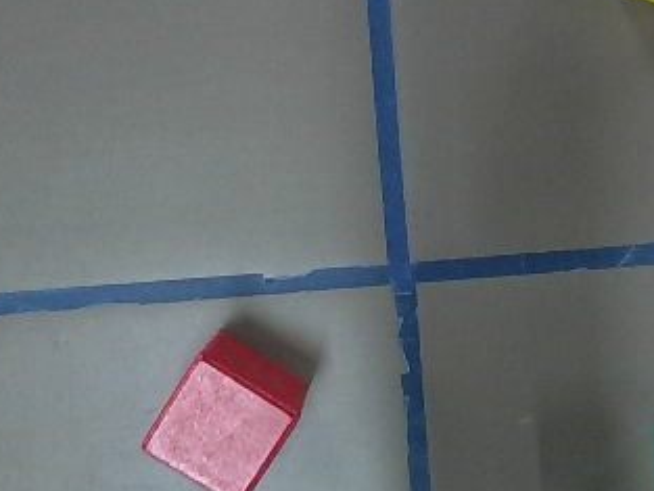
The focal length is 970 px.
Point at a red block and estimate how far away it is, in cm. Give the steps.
Pixel: (220, 431)
Opposite edges: (190, 478), (266, 358)
Size in the image = √((266 − 190)² + (478 − 358)²) = 142 px
Actual size ≈ 6.2 cm
Distance from the camera = focal length × actual size ÷ size in the image = 970 × 6.2 ÷ 142 = 42.4 cm
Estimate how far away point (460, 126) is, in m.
0.43
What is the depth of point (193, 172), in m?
0.43
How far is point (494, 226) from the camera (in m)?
0.44
